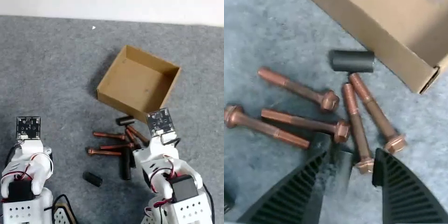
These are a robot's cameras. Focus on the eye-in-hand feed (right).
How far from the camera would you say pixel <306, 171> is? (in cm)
10.9 cm
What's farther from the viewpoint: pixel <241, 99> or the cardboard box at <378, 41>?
pixel <241, 99>
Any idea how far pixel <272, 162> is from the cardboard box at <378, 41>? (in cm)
12.6 cm
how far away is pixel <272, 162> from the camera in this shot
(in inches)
7.7 in
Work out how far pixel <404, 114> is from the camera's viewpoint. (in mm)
195 mm
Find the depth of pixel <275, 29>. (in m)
0.222 m
